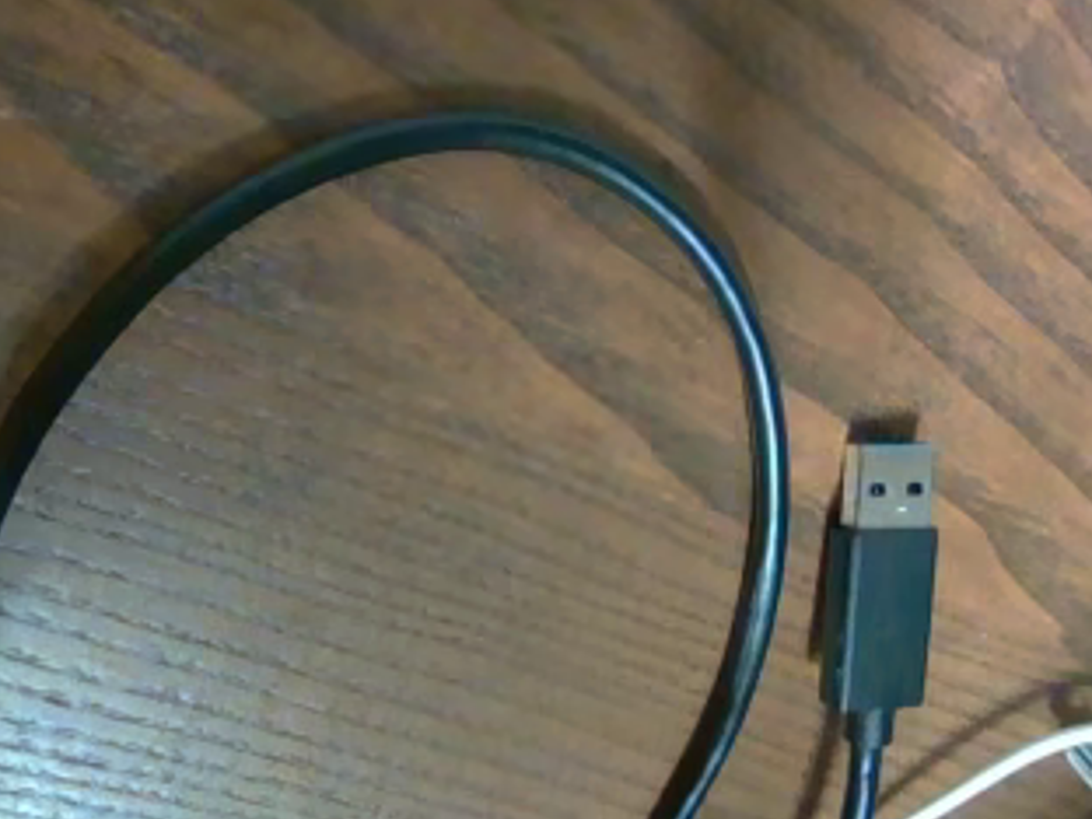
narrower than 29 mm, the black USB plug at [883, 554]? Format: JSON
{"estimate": true}
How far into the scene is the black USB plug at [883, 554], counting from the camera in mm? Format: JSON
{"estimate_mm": 164}
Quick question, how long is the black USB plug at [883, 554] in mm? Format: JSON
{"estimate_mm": 40}
